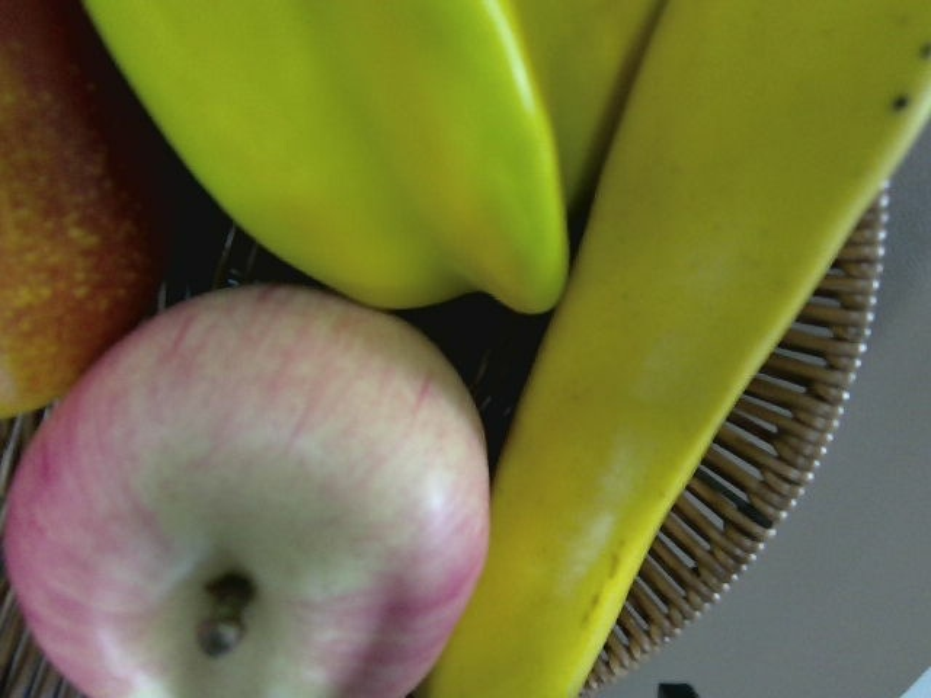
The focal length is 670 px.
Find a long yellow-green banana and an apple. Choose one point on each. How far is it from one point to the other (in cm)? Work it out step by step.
Long yellow-green banana: at (774, 112), depth ≈ 7.8 cm
Apple: at (248, 515), depth ≈ 9.3 cm
Gap in the image plane ≈ 8.3 cm
Depth gap = 9.3 - 7.8 = 1.5 cm
Straight-line distance = √(gap in the image plane² + depth gap²) = √(8.3² + 1.5²) = 8.4 cm
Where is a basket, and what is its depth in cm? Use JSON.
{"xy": [758, 466], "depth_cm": 14.2}
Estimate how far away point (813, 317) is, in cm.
12.9
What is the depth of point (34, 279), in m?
0.091
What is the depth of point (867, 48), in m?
0.073
